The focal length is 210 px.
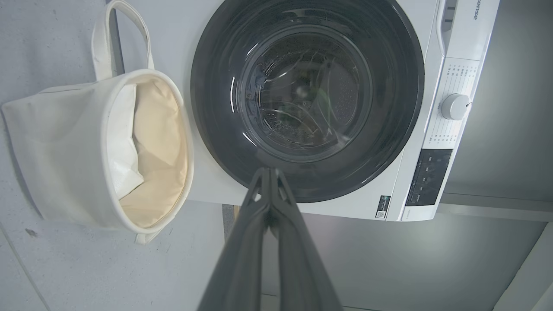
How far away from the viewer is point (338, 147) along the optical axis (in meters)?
0.476

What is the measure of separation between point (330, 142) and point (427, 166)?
0.199m

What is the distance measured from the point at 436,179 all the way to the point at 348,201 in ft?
0.594

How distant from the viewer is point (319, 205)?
0.474m

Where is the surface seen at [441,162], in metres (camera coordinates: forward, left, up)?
(0.415, -0.334, -0.024)

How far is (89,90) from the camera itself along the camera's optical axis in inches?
10.28

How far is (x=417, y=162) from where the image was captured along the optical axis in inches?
16.52

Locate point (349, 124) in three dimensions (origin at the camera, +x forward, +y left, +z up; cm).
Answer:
(46.6, -16.4, 5.7)

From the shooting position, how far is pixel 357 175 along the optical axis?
1.393ft

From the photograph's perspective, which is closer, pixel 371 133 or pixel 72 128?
pixel 72 128

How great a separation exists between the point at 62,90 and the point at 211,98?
23.2 centimetres

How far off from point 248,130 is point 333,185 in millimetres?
224

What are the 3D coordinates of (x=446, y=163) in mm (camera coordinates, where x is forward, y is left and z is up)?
(415, -345, -26)

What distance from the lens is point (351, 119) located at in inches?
18.25

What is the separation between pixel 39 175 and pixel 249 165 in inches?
13.82

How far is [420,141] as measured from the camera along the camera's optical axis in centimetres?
40.6

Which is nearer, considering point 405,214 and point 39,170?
point 39,170

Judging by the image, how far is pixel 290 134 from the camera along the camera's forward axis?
498mm

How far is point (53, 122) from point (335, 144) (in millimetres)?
483

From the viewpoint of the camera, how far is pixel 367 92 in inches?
17.25

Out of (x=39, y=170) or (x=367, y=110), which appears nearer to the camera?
(x=39, y=170)
